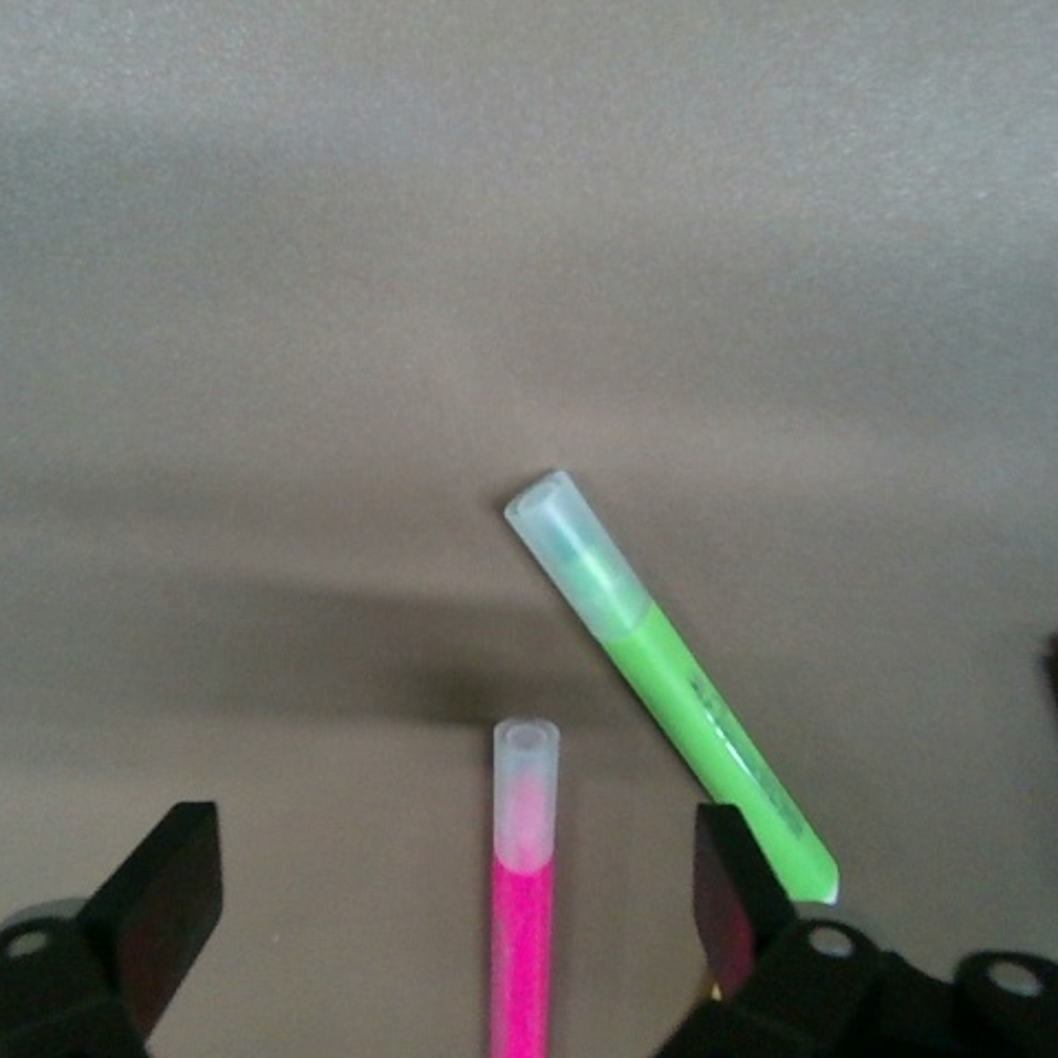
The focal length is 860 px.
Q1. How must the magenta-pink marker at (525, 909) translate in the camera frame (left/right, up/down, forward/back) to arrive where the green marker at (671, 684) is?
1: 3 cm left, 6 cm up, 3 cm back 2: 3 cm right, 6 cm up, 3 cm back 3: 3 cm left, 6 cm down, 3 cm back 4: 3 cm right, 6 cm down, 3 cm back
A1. 2: 3 cm right, 6 cm up, 3 cm back

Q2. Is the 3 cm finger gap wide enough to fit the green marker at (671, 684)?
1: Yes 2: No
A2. 1: Yes

